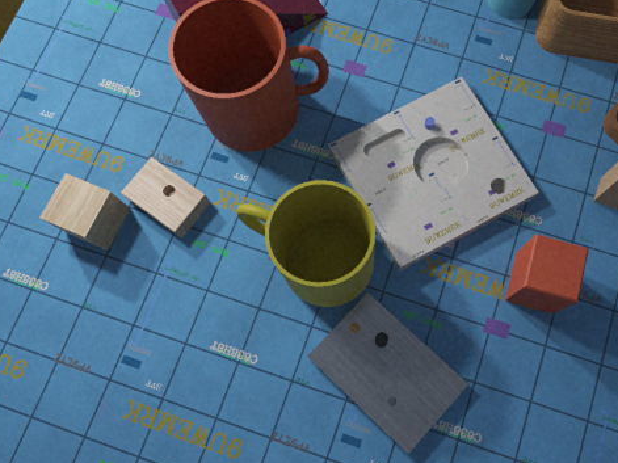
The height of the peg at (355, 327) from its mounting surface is 0.8 cm.
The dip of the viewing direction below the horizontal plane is 73 deg.
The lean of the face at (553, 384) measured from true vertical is 90 deg.
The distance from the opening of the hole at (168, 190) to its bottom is 0.9 cm.
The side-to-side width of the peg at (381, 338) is 1.1 cm.
